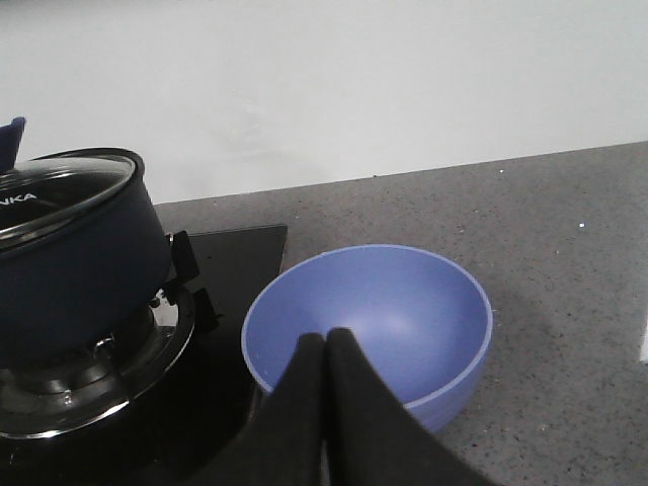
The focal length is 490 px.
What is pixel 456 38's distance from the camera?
554 millimetres

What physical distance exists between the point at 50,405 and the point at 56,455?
0.130ft

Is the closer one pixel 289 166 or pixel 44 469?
pixel 44 469

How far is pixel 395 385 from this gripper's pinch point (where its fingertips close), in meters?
0.226

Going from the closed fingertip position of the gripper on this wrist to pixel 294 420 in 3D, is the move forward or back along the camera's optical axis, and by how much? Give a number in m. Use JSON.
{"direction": "back", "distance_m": 0.041}

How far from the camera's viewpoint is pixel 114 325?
0.331 meters

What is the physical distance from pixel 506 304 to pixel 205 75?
1.333 feet

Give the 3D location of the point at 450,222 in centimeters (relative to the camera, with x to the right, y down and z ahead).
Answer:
(12.4, -1.0, 50.2)

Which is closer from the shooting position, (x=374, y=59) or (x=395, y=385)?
(x=395, y=385)

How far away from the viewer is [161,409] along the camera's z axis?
349mm

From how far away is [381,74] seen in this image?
1.877 feet

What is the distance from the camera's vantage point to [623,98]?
575mm

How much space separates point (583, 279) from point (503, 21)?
11.98 inches

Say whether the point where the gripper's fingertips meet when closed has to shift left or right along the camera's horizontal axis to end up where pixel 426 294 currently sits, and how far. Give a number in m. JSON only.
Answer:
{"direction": "right", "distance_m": 0.067}

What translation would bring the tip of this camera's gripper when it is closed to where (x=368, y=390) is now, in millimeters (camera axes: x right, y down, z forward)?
(6, -5, -32)

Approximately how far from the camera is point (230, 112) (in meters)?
0.590

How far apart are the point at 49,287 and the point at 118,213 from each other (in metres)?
0.060

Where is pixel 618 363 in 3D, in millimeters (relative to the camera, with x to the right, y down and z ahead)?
(188, 85, 324)

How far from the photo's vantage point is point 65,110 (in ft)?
1.922

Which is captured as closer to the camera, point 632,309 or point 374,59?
point 632,309

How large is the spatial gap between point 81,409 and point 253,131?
36.2 centimetres

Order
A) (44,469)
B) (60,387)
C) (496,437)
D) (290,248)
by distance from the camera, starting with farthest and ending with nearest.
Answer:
(290,248)
(60,387)
(44,469)
(496,437)

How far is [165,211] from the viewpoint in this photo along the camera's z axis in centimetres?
62.7

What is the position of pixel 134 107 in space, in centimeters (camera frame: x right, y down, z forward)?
(-22.7, -14.6, 58.4)

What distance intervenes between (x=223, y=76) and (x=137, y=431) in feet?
1.275

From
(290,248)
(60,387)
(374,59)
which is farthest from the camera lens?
(374,59)

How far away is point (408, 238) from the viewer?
1.608ft
